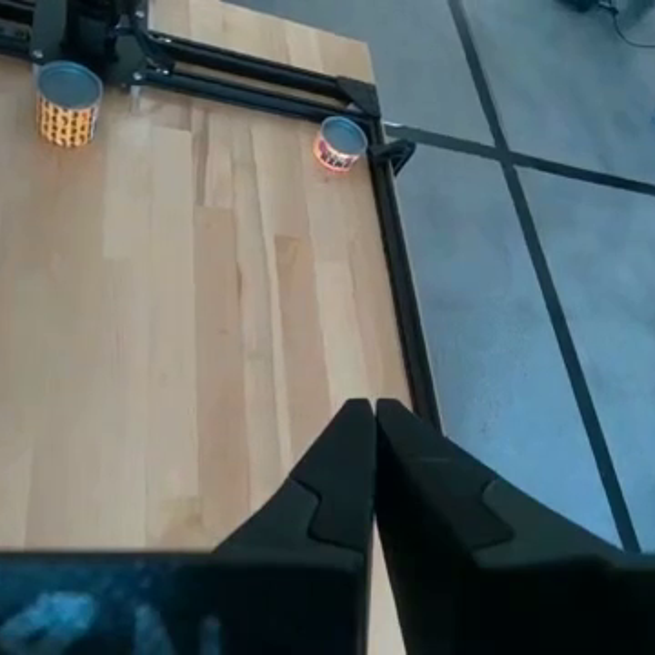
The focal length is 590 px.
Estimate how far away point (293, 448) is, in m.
0.585
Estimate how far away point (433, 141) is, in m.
2.286
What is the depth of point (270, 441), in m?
0.578
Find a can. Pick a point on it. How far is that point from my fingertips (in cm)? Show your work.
Where the fingertips would meet: at (365, 421), depth: about 10.9 cm
Can: at (70, 84), depth: about 60.3 cm
Ahead = object depth - fingertip depth = 60.3 - 10.9 = 49.4 cm
Right of the fingertips: about -25.5 cm
Down from the fingertips: about -26.1 cm
Straight-line distance = sqrt(ahead^2 + right^2 + down^2) = sqrt(49.4^2 + (-25.5)^2 + (-26.1)^2) = 61.4 cm
